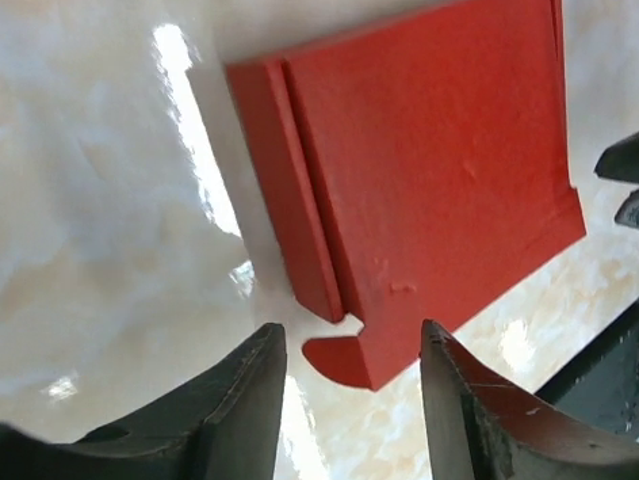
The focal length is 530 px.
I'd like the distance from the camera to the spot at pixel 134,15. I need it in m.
Approx. 0.138m.

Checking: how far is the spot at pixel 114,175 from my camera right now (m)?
Approx. 0.143m.

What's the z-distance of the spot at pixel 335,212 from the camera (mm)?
Approx. 149mm.

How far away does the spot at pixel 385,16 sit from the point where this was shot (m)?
Approx. 0.182m.

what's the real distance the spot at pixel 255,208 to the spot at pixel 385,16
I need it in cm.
Approx. 7.9cm.

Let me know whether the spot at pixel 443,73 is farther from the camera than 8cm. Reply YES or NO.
YES.

